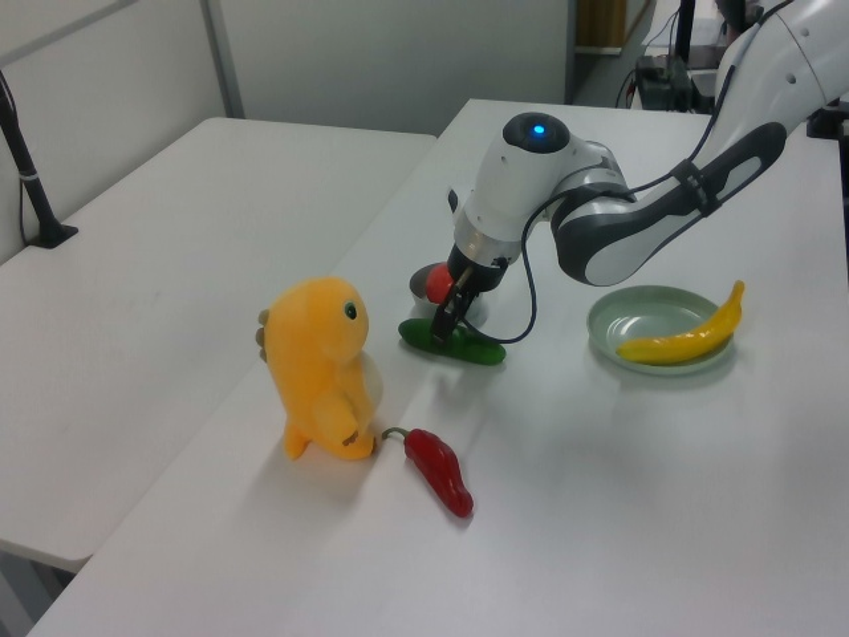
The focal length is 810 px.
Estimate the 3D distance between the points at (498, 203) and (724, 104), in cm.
25.4
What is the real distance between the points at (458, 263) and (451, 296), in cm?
5.0
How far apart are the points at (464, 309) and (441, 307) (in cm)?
5.0
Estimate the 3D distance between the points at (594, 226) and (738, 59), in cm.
22.1
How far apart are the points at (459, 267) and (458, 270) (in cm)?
0.5
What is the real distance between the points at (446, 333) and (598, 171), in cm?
28.5
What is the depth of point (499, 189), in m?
0.887
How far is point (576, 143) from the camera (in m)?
0.883
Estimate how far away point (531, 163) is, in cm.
85.6
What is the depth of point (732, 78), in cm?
82.8
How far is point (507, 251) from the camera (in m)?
0.954
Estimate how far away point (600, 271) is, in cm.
87.1
